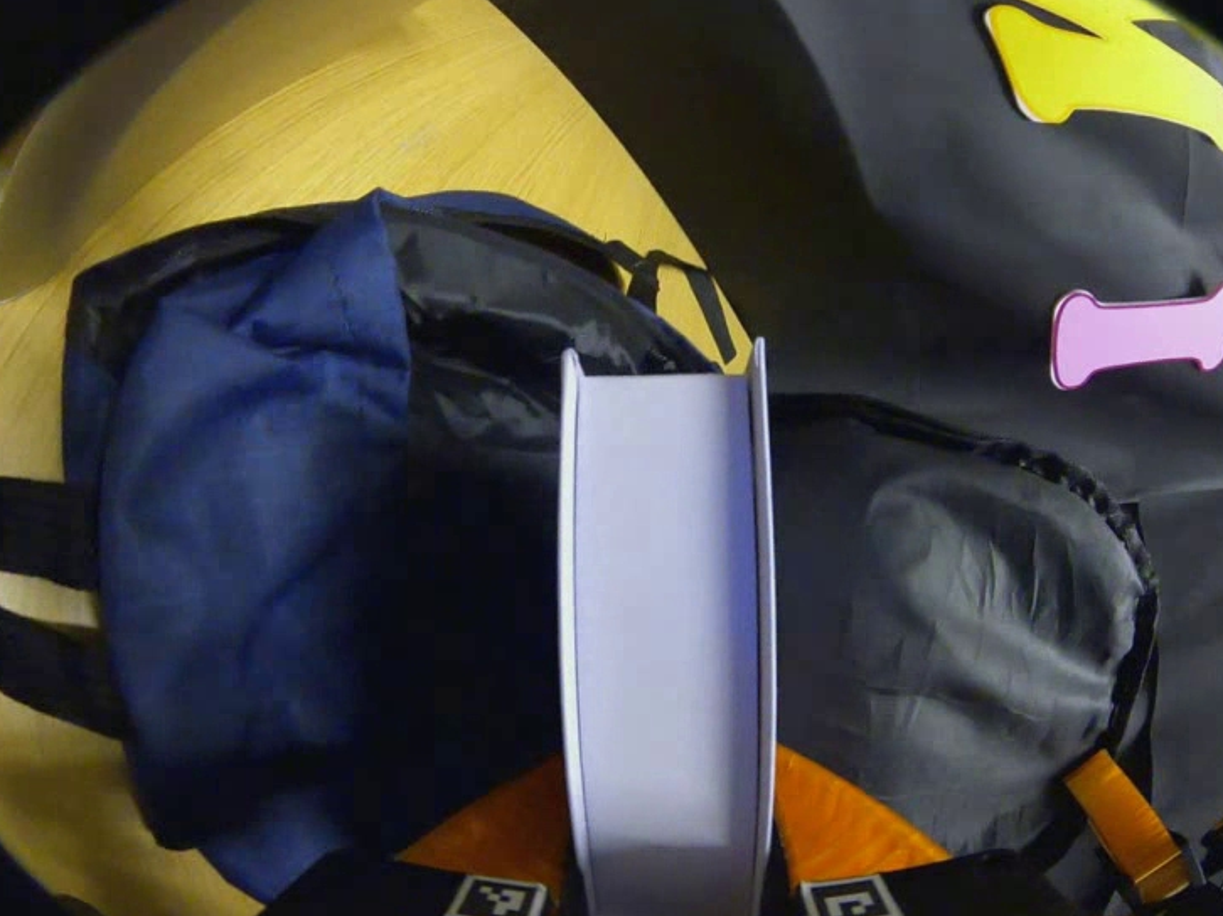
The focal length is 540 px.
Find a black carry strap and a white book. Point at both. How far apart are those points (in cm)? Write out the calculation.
Black carry strap: pixel (629, 261), depth ≈ 29.3 cm
White book: pixel (666, 509), depth ≈ 9.8 cm
Gap across the image ≈ 18.0 cm
Depth gap = 29.3 - 9.8 = 19.5 cm
Total distance = √(gap across the image² + depth gap²) = √(18.0² + 19.5²) = 26.5 cm
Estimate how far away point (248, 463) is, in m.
0.09
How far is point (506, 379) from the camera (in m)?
0.17
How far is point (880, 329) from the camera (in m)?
0.50
